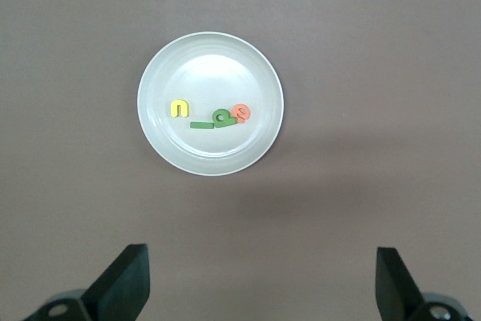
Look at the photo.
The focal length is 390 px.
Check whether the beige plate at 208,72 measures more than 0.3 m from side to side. No.
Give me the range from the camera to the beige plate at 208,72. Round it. 0.54 m.
